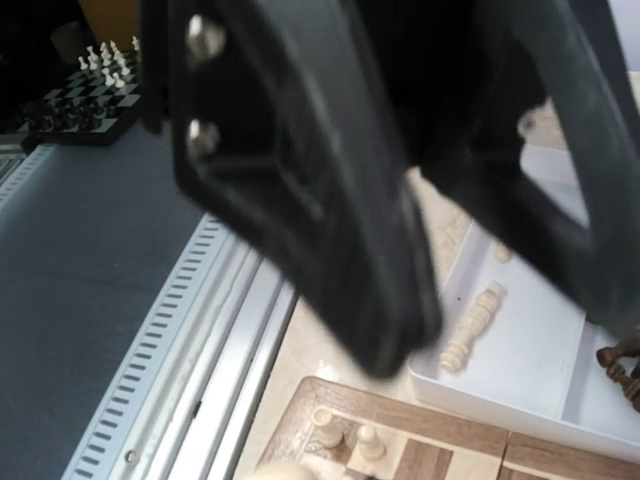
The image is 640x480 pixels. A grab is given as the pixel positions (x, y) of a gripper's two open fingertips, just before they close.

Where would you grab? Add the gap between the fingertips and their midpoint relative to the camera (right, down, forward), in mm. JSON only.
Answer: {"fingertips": [[303, 446], [354, 421]], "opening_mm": 36, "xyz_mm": [9, 122, 309]}

